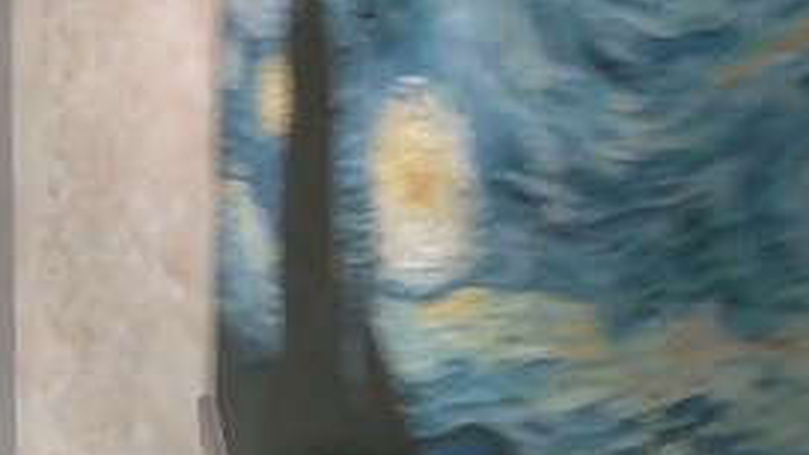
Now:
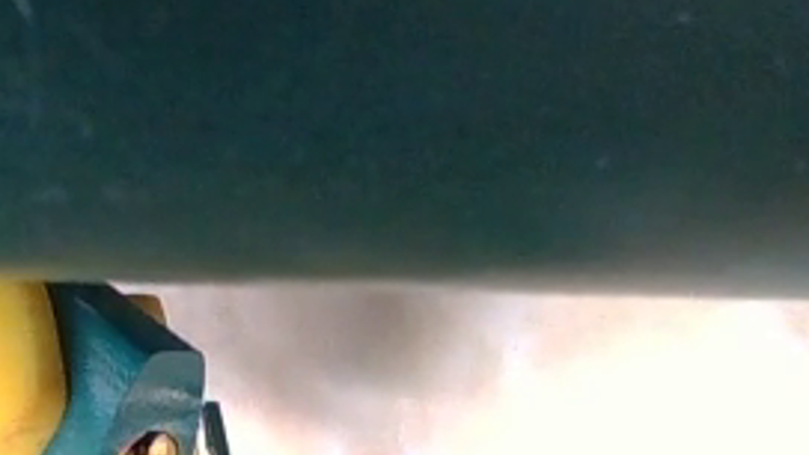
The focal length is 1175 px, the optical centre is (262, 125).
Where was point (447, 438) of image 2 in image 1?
out of view
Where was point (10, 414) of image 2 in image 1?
out of view
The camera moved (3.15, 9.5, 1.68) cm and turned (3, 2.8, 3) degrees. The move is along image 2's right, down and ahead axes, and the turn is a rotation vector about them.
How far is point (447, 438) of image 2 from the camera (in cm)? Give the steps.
In image 1: out of view, so can't triangulate
Estimated depth ~ 18.7 cm
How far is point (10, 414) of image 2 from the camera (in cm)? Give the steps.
In image 1: out of view, so can't triangulate
Estimated depth ~ 10.7 cm
